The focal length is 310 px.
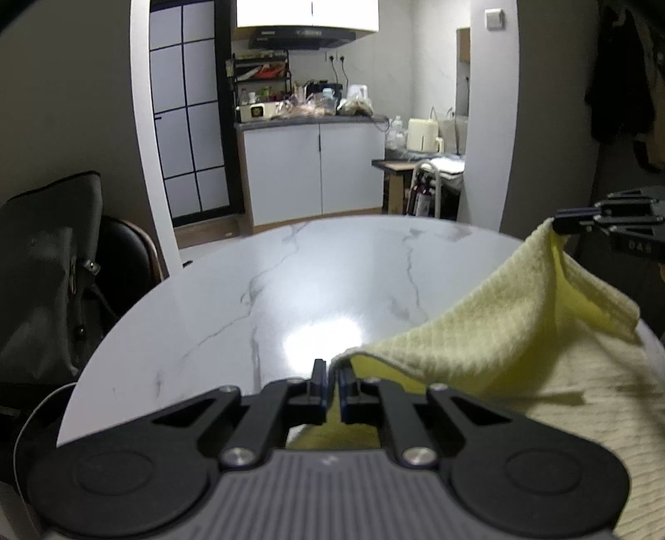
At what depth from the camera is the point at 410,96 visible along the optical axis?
7.407ft

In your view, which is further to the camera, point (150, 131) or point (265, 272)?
point (150, 131)

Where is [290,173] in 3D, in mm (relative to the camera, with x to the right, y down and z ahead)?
(-248, -769, 1859)

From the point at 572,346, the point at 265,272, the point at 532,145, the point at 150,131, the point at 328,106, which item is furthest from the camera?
the point at 328,106

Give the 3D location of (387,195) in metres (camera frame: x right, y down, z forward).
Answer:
(0.414, -0.705, 2.104)

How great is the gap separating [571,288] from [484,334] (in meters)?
0.136

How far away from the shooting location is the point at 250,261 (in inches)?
12.91

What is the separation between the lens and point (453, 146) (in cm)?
189.9

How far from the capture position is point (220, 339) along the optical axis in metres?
0.227

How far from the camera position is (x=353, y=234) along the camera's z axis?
0.381 m

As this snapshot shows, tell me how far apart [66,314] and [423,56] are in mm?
2867

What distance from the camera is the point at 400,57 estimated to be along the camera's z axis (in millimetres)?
2031

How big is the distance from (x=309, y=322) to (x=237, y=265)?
0.412ft

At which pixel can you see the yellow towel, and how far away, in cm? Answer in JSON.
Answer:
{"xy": [491, 332], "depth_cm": 17.1}

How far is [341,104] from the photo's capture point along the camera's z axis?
1.784m

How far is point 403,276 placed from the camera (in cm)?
29.9

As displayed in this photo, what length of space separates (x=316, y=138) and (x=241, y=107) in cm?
52.7
